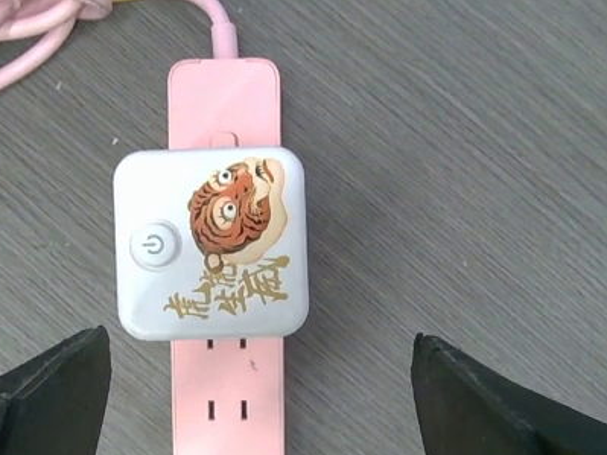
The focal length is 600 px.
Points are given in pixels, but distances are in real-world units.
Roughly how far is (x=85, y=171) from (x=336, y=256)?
115 millimetres

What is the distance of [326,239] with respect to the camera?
0.847ft

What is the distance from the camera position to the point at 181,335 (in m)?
0.171

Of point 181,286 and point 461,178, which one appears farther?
point 461,178

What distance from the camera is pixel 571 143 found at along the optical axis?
264 mm

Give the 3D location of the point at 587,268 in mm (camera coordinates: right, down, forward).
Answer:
(122, 18, 261)

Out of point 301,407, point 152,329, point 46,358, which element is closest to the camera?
point 46,358

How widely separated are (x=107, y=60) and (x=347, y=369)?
17.0cm

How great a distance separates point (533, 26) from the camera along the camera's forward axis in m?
0.266

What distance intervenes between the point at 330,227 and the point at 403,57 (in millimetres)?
79

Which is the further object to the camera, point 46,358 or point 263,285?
point 263,285

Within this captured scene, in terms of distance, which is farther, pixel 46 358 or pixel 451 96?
pixel 451 96

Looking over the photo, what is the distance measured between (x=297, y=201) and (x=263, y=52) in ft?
0.367

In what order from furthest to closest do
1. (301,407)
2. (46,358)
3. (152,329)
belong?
(301,407) > (152,329) > (46,358)

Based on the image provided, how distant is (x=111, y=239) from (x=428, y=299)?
14.0cm

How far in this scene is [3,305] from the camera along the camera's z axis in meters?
0.252

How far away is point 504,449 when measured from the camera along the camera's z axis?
0.299 feet

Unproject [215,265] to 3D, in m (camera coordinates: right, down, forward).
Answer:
(-0.026, 0.011, 0.171)

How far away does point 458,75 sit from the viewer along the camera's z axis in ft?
0.867

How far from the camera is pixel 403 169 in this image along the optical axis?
26.1cm

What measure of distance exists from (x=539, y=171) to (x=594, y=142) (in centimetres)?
2.6

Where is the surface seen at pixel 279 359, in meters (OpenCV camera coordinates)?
(-0.010, 0.051, 0.227)

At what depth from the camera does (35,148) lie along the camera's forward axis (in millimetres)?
257
